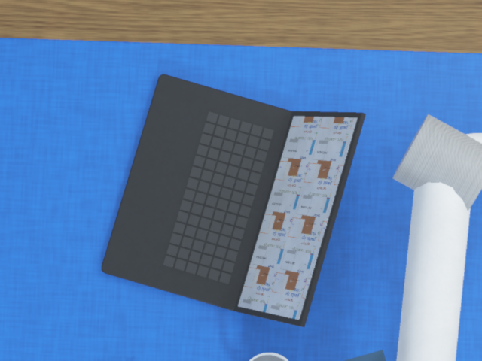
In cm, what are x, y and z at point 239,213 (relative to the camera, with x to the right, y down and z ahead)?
(-0.3, 5.5, 285.6)

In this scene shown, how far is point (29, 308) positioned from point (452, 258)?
740mm

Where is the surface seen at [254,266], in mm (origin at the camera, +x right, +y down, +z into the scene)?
(21, 139, 2827)

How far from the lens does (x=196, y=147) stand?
2869mm

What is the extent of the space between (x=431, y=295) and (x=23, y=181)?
75.5 centimetres

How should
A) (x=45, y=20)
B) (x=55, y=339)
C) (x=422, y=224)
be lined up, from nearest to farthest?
(x=422, y=224)
(x=55, y=339)
(x=45, y=20)

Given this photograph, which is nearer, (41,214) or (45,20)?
(41,214)

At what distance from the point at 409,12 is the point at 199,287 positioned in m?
1.080

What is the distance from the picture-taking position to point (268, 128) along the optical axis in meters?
2.872

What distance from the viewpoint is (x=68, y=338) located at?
2845mm

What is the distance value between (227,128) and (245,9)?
85.8cm

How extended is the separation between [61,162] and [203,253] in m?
0.278

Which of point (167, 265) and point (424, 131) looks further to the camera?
point (167, 265)

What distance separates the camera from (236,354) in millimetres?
2844

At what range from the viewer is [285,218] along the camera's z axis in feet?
9.157

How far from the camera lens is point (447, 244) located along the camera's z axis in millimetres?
2500

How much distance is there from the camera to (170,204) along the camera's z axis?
285.8 centimetres

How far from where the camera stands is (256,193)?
112.64 inches

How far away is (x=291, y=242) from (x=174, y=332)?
0.846 ft

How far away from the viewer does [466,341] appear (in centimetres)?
284.8

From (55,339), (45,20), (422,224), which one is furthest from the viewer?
(45,20)

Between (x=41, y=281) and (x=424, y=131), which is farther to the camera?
(x=41, y=281)

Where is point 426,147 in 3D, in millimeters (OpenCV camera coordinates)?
(266, -48, 2513)
